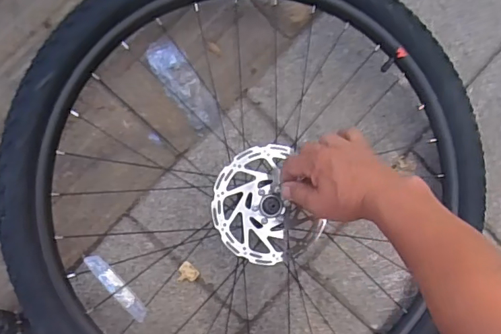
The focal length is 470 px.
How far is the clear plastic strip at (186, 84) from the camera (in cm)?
68.7
